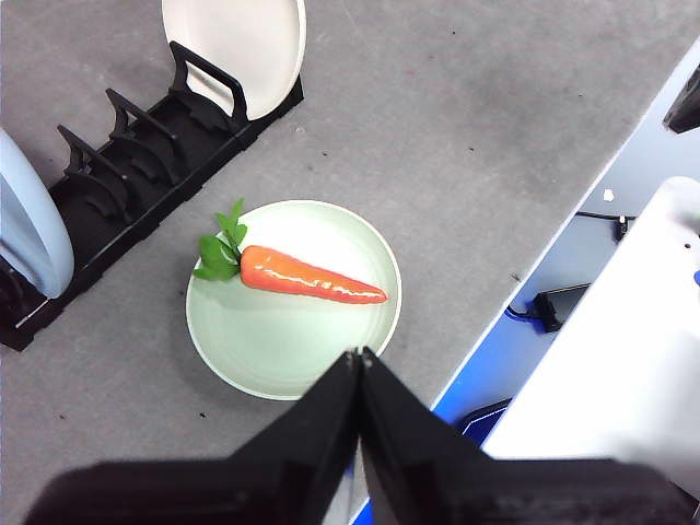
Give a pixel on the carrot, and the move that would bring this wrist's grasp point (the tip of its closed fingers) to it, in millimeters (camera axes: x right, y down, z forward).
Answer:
(306,277), offset (-48, -14, 336)

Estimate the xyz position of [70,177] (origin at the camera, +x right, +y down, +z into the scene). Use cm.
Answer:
(-30.4, -9.0, 52.8)

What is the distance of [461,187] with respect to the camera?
1.779 ft

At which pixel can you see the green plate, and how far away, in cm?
(286, 356), 45.7 cm

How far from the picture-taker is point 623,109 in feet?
1.919

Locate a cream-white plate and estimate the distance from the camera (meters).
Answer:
[243, 44], 0.541 meters

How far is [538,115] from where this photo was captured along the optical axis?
0.584m

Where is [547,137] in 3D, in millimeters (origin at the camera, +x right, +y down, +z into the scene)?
(216, -144, 570)

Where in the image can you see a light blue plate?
(30, 225)

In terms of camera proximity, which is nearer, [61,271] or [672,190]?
[61,271]

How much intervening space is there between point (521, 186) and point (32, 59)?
62.7 cm

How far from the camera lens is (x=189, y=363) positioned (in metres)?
0.461

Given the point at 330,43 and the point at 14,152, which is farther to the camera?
the point at 330,43

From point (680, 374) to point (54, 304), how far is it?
1.881 feet

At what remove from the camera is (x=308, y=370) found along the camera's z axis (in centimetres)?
45.1

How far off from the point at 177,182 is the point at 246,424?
0.847 feet

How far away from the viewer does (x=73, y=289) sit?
0.480 m

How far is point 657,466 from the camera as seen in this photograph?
407 millimetres

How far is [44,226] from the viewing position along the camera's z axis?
0.370 m

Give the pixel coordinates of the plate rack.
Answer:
(138,187)

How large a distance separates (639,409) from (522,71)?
41.0cm

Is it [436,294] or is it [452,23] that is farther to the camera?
[452,23]
